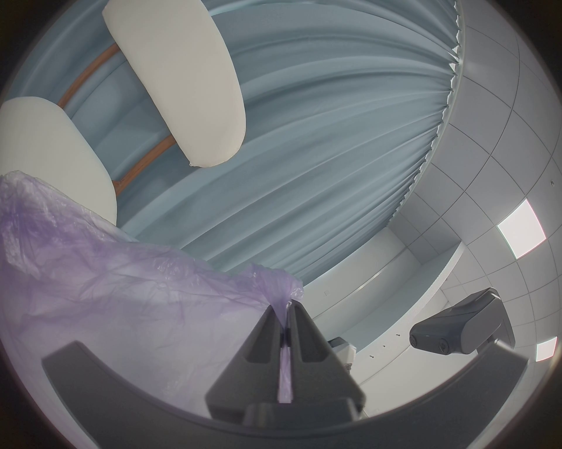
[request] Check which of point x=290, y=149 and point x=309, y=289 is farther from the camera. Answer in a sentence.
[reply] Given point x=290, y=149 and point x=309, y=289, the farther one from the lens is point x=309, y=289.
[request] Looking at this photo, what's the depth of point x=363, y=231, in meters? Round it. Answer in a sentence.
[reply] Looking through the camera, point x=363, y=231 is about 1.9 m away.
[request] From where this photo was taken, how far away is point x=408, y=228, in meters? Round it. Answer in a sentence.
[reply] Seen from the camera, point x=408, y=228 lies at a depth of 2.1 m.
